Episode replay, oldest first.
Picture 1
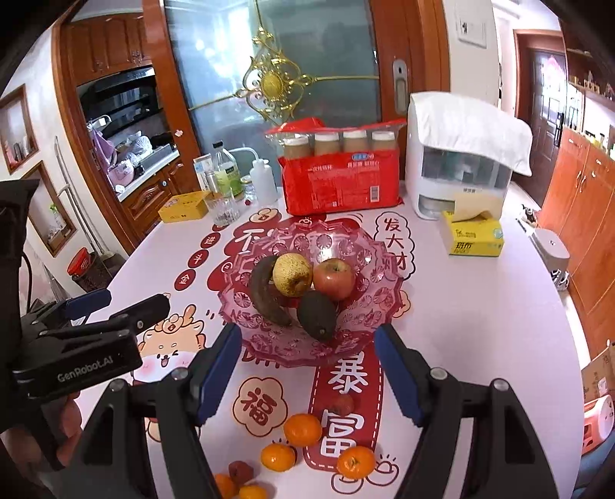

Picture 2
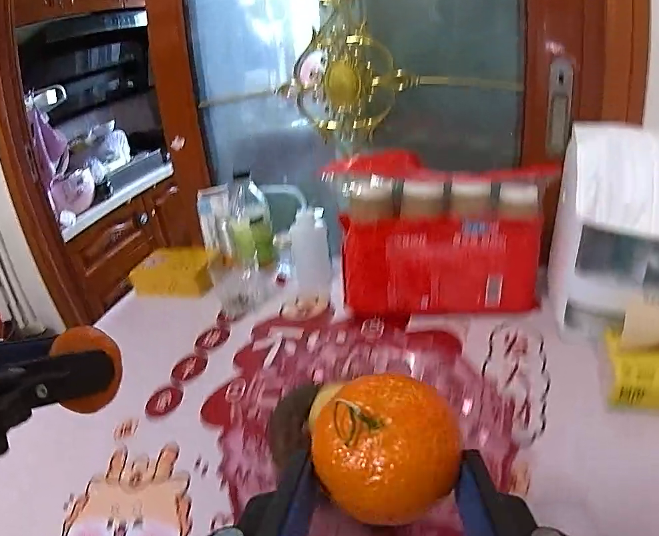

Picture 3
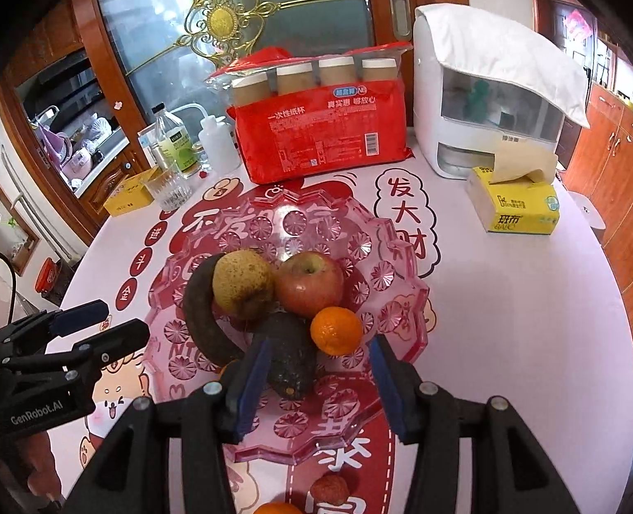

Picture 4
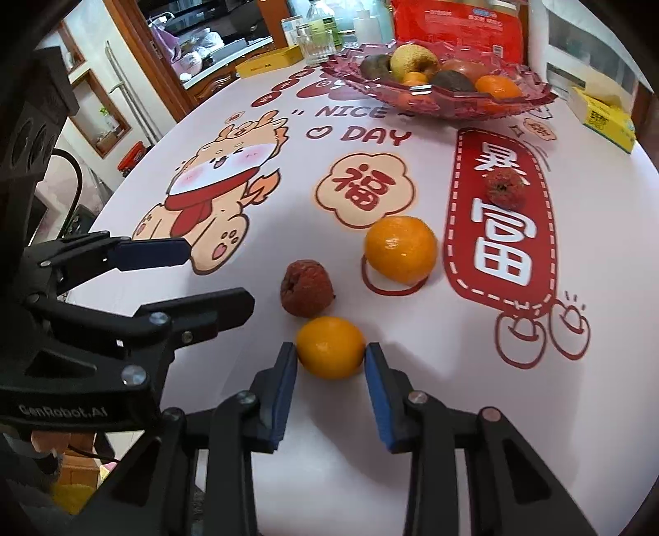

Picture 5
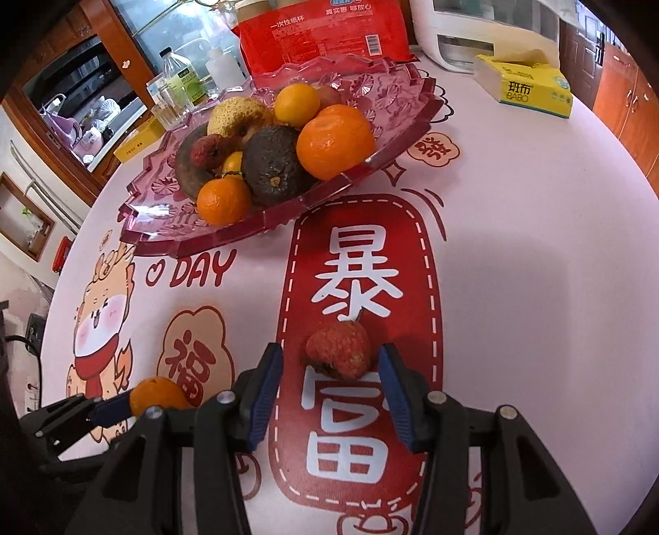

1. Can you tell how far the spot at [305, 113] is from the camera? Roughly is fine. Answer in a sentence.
The photo places the spot at [305, 113] at a depth of 0.14 meters.
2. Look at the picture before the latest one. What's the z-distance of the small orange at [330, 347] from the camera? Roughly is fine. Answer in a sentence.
The depth at the small orange at [330, 347] is 0.11 meters.
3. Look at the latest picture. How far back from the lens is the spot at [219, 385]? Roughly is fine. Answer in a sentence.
The spot at [219, 385] is at a depth of 0.14 meters.
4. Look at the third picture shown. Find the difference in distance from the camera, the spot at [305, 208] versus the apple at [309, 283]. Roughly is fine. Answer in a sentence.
The offset in depth of the spot at [305, 208] relative to the apple at [309, 283] is 0.06 meters.
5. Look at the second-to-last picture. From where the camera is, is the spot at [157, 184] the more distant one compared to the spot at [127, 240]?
yes
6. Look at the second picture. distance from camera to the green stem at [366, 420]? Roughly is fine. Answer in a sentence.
Measured from the camera, the green stem at [366, 420] is 0.10 meters away.
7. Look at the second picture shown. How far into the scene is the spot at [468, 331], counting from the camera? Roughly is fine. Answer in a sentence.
From the look of it, the spot at [468, 331] is 0.55 meters from the camera.
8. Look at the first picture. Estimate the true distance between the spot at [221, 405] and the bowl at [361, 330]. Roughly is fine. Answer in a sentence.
The actual distance between the spot at [221, 405] and the bowl at [361, 330] is close to 0.23 meters.
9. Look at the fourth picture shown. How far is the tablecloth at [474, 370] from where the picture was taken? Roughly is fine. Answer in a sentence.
The distance between the lens and the tablecloth at [474, 370] is 0.12 meters.
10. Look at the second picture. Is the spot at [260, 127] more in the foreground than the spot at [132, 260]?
yes
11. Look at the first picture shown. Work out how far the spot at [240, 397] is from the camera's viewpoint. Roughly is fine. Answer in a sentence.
From the lens, the spot at [240, 397] is about 0.29 meters away.
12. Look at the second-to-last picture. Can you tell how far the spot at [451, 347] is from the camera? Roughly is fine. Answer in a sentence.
The depth at the spot at [451, 347] is 0.12 meters.
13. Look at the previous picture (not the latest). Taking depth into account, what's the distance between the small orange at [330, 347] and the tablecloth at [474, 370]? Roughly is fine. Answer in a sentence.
distance from the small orange at [330, 347] to the tablecloth at [474, 370] is roughly 0.08 meters
